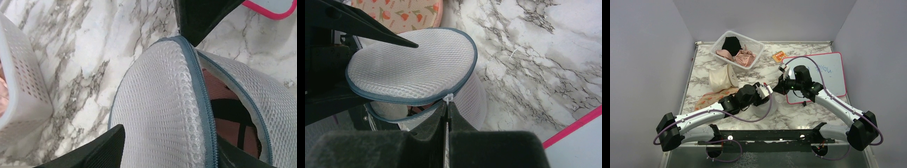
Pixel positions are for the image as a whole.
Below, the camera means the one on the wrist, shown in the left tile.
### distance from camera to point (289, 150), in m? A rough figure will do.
0.16 m

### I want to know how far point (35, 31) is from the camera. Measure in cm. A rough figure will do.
48 cm

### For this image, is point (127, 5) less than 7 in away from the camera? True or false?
false

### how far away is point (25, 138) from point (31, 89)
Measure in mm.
113 mm

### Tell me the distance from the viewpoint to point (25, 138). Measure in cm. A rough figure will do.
42 cm

